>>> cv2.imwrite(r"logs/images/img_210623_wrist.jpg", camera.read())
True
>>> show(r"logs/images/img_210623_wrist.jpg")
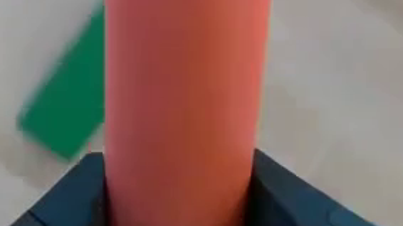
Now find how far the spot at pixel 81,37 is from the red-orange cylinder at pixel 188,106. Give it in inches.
3.4 inches
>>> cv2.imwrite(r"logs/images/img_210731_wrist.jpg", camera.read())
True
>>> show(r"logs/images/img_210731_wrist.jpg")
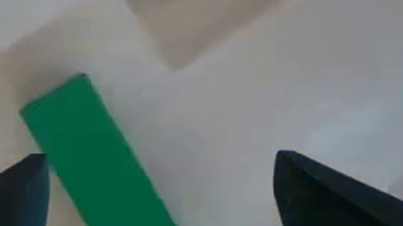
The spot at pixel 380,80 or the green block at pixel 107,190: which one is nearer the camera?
The green block at pixel 107,190
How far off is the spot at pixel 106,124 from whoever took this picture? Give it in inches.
5.8 inches
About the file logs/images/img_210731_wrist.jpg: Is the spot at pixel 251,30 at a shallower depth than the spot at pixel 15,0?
No
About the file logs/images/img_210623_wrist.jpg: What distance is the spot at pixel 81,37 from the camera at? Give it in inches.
5.9 inches
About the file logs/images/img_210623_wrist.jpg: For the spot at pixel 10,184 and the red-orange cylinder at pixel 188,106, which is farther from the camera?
The spot at pixel 10,184
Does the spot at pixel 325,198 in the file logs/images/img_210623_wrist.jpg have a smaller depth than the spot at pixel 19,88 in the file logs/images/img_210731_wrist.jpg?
Yes
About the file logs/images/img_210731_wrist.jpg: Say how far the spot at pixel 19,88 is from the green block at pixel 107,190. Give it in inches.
1.8 inches
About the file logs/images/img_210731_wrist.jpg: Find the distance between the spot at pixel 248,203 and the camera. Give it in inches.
6.9 inches
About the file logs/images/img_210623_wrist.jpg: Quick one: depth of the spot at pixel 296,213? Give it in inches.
3.1 inches
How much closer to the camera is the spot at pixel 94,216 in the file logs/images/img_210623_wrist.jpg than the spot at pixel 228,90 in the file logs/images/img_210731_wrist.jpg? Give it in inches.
3.7 inches
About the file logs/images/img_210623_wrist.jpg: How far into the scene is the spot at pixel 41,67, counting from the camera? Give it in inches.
6.4 inches
